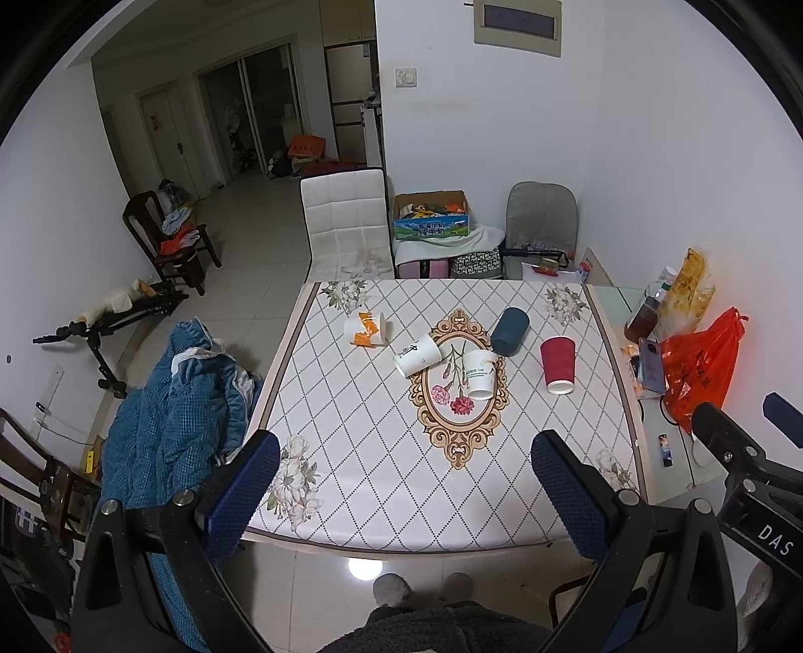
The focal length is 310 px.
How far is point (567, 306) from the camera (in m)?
0.793
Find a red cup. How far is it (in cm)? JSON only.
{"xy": [556, 350], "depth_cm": 61.5}
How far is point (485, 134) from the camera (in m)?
1.130
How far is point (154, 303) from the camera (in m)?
1.707
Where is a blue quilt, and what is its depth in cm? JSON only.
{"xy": [176, 427], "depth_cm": 81.7}
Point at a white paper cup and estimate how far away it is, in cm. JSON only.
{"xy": [422, 354], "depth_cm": 64.2}
